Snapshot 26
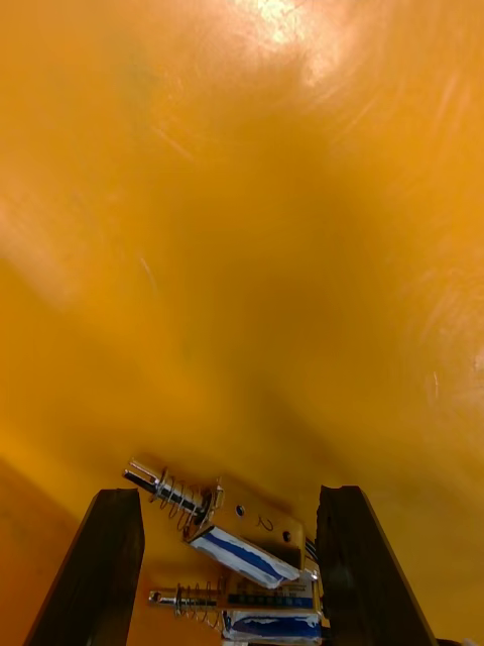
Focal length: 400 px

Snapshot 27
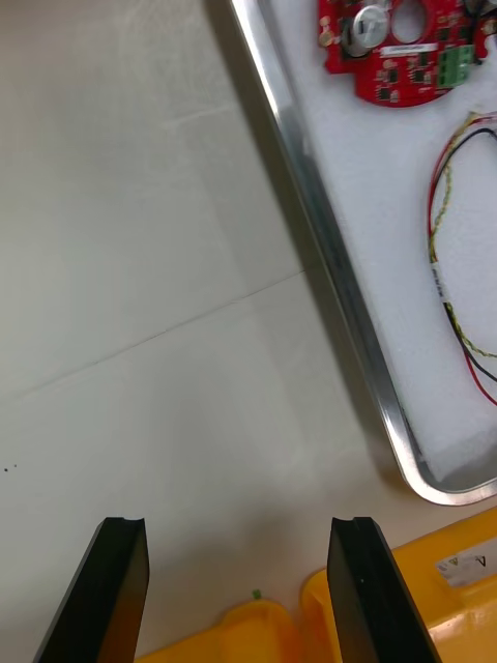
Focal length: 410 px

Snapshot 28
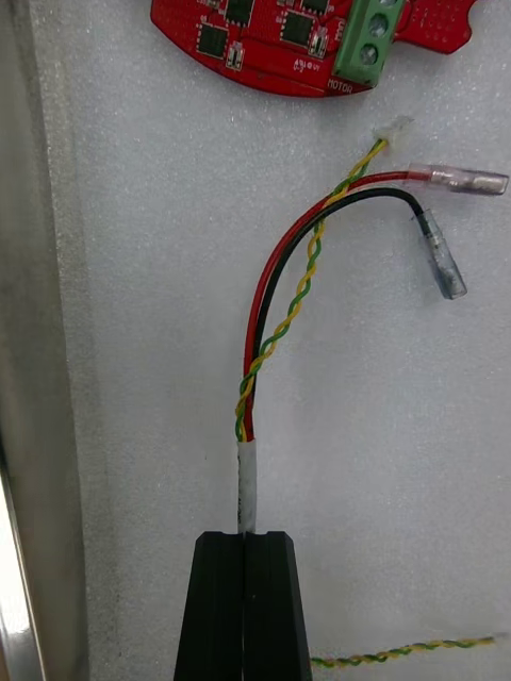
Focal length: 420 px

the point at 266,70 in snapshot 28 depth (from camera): 9.6 cm
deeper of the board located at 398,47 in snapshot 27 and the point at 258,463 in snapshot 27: the point at 258,463 in snapshot 27
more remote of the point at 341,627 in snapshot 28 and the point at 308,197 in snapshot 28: the point at 341,627 in snapshot 28
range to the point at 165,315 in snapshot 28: 11.5 cm
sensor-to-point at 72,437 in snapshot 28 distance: 12.4 cm
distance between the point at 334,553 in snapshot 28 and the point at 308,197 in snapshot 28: 10.9 cm
